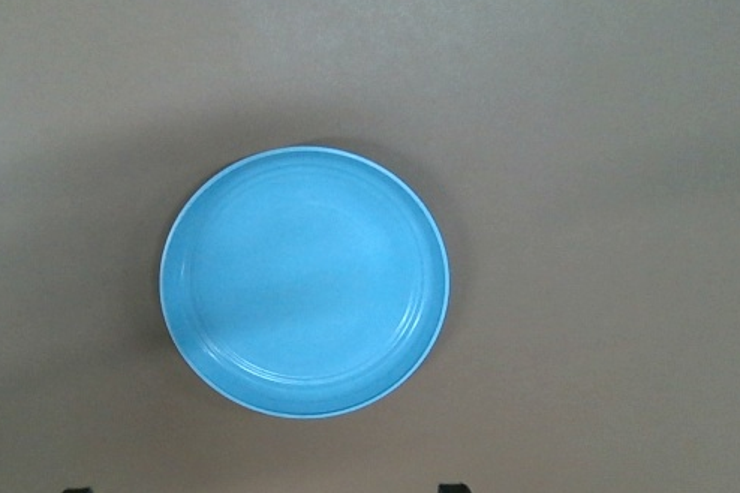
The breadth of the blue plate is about 19.5 centimeters.
